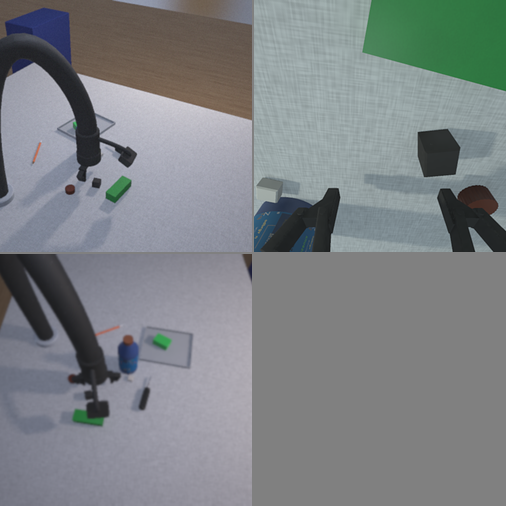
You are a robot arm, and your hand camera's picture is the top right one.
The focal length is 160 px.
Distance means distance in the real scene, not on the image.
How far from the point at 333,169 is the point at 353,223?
90 millimetres

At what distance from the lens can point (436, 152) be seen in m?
0.10

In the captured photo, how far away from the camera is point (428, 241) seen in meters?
0.21

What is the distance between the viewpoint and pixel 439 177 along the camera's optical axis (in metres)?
0.15

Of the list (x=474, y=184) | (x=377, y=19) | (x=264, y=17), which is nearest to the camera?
(x=377, y=19)

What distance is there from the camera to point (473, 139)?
0.415ft

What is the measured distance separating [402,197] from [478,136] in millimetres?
93

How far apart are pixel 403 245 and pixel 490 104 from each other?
211 millimetres

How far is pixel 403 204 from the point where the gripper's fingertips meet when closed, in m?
0.05

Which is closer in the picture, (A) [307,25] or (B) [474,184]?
(A) [307,25]

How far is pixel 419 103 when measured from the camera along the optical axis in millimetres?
110

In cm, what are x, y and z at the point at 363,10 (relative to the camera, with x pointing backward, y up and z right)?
(-8.3, 6.0, -0.8)

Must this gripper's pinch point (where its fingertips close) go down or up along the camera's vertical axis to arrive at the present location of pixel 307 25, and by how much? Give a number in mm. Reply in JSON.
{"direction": "up", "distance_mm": 109}

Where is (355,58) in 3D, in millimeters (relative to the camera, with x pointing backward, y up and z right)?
(-95, 40, -15)

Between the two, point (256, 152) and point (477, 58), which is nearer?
point (477, 58)

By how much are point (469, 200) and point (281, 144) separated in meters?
0.17

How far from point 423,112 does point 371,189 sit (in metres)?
0.09

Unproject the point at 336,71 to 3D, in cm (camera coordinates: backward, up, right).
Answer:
(-9.9, 3.4, -2.7)

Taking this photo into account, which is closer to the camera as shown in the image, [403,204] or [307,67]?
[307,67]

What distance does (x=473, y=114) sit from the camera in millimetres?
115

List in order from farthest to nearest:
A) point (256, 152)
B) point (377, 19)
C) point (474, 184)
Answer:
point (474, 184)
point (256, 152)
point (377, 19)

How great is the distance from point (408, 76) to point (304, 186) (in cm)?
13.7

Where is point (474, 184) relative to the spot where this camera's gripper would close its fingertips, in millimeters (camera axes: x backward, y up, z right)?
(-22, -1, 83)

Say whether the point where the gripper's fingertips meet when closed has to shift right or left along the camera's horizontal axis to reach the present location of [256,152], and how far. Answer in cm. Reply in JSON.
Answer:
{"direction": "left", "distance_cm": 10.8}

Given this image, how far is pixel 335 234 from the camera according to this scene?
0.662 feet

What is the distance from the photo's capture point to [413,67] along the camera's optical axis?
0.321 ft

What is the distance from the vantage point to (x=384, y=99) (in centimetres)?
10.9
